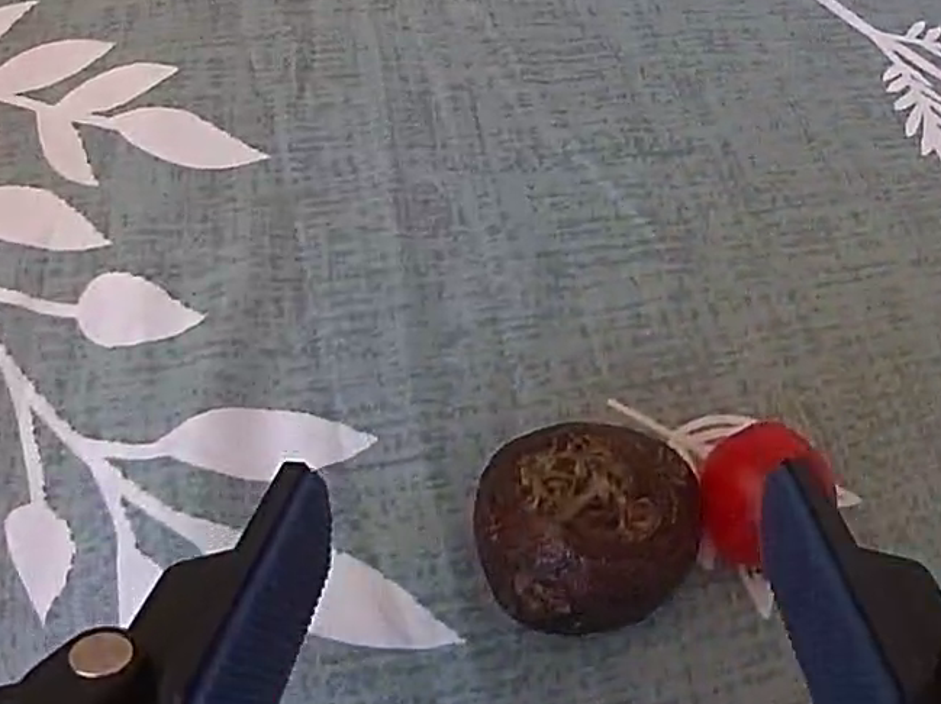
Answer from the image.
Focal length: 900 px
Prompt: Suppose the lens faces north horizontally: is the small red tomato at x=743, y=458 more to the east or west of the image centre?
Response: east

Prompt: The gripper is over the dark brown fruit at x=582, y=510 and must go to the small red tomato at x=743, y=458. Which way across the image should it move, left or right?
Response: right

